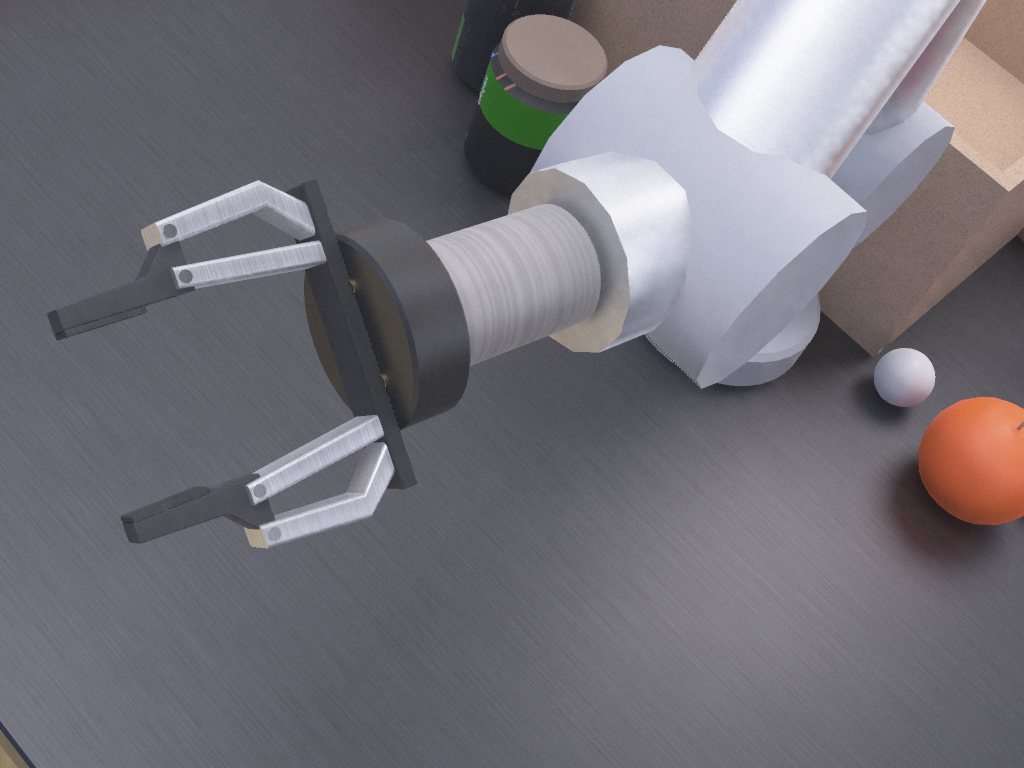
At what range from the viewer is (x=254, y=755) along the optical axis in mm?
632

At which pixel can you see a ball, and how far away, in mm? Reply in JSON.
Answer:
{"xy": [904, 377], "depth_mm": 851}

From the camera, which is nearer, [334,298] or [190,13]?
[334,298]

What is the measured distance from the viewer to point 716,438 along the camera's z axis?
2.702ft

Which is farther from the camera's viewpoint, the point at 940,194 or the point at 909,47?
the point at 940,194

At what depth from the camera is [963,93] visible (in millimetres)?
1111

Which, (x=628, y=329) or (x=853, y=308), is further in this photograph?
(x=853, y=308)

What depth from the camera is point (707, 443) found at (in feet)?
2.688

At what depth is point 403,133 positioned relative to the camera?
35.79 inches

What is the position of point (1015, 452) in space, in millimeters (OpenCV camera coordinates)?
(306, 42, 783)

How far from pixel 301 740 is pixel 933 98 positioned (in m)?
0.773

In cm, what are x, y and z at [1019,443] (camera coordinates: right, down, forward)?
(31.0, 3.6, 78.6)

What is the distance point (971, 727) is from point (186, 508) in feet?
1.733

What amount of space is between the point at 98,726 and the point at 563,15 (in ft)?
1.834

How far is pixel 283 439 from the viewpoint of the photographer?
2.428 ft

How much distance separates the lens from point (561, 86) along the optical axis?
821 mm

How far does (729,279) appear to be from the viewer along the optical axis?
48.6 cm

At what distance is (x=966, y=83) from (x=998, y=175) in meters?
0.385
